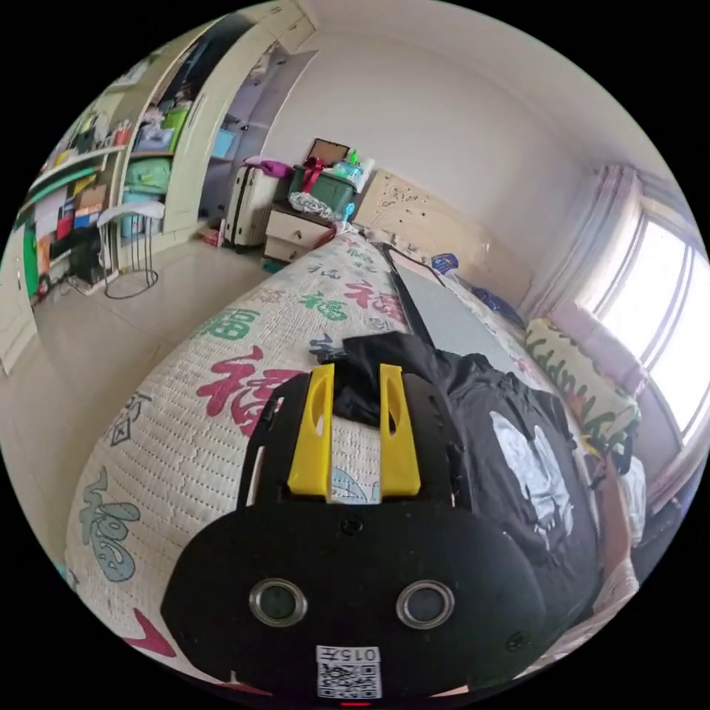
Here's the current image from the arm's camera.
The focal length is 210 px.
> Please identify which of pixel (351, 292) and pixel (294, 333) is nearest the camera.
Pixel (294, 333).
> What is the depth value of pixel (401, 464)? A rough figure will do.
7cm.
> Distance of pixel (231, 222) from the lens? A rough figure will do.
173cm.
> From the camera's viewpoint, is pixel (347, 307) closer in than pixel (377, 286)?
Yes.
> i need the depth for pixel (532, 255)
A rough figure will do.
205cm.
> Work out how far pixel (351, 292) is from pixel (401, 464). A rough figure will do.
64cm.
